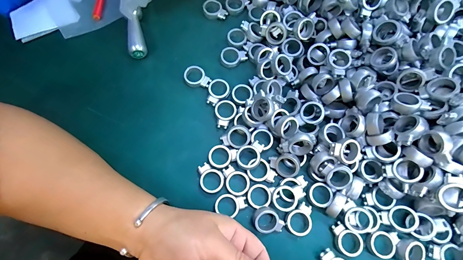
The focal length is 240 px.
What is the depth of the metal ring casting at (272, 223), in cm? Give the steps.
Endpoints: (252, 222), (283, 222)
Actual span ≈ 3.3 cm
Apparent span = 283 − 252 = 31 px
Distance = focal length × actual span / apparent span = 240 × 3.3 / 31 = 25.5 cm
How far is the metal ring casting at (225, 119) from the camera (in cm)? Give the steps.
Endpoints: (225, 100), (225, 128)
Actual span ≈ 3.4 cm
Apparent span = 128 − 100 = 28 px
Distance = focal length × actual span / apparent span = 240 × 3.4 / 28 = 29.1 cm
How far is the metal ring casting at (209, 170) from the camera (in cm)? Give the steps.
Endpoints: (208, 163), (208, 193)
Actual span ≈ 3.2 cm
Apparent span = 193 − 163 = 30 px
Distance = focal length × actual span / apparent span = 240 × 3.2 / 30 = 25.6 cm
